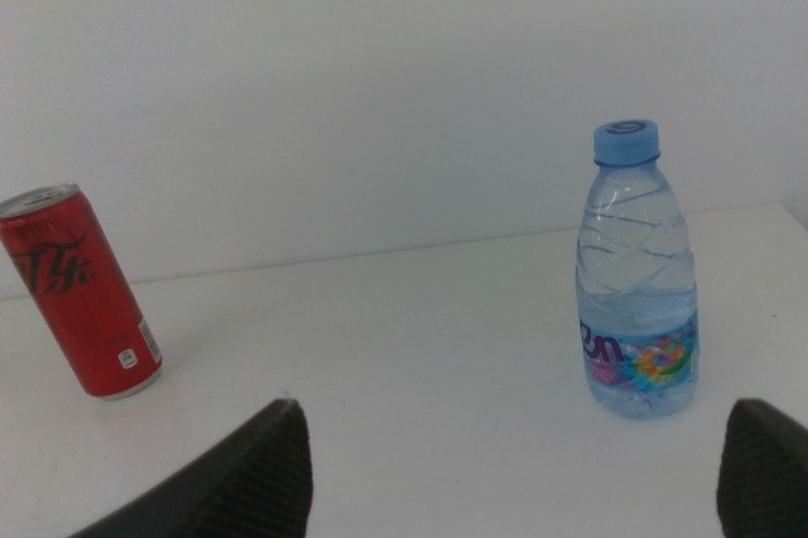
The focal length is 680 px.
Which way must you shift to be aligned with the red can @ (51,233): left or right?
Left.

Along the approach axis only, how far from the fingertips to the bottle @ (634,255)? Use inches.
8.3 inches.

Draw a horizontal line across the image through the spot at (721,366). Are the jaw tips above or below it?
Below.

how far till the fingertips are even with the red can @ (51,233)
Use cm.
31.4 centimetres.

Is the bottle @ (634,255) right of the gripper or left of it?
Right.

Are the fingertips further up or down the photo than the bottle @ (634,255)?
Down.

